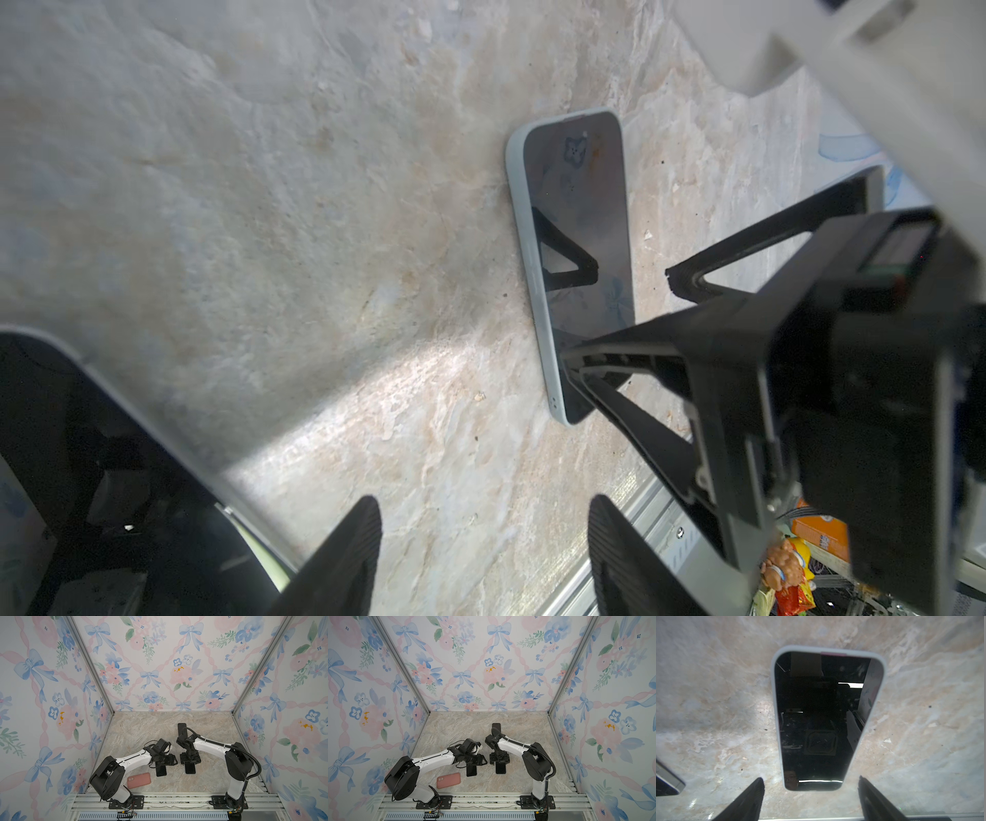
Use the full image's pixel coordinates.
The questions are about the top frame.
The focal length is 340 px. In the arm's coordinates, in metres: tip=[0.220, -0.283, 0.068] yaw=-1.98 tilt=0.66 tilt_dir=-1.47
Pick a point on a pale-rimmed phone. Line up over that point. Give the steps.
Pale-rimmed phone: at (577, 255)
Where the gripper would land: (399, 427)
Gap right in the image ≈ 0.096 m
Gap up in the image ≈ 0.067 m
Image right, in the arm's axes = (cos(yaw), sin(yaw)) = (cos(-1.98), sin(-1.98)) = (-0.398, -0.917)
Image up, in the arm's axes = (-sin(yaw), cos(yaw)) = (0.917, -0.398)
Move = gap right * image right + gap up * image up = 0.096 * (-0.398, -0.917) + 0.067 * (0.917, -0.398) = (0.023, -0.115) m
New position = tip + move = (0.220, -0.283) + (0.023, -0.115) = (0.243, -0.398) m
Distance to move = sqrt(0.023^2 + (-0.115)^2) = 0.117 m
Lined up before moving (within 0.02 m)? 0.117 >= 0.02, so no
